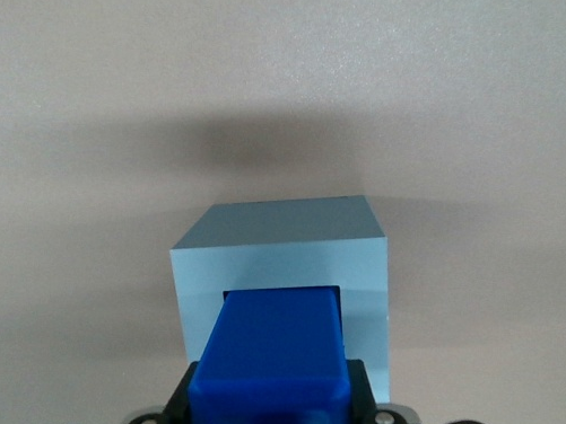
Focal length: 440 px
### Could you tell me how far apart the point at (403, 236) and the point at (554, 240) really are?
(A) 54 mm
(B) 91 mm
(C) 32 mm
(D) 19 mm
B

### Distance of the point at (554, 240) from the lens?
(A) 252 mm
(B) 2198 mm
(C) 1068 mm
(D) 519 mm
A

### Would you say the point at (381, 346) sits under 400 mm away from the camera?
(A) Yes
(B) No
A

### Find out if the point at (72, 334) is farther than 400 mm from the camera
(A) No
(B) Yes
A

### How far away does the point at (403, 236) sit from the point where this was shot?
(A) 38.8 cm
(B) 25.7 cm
B

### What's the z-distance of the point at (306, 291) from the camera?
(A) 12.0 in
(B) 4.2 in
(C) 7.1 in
C

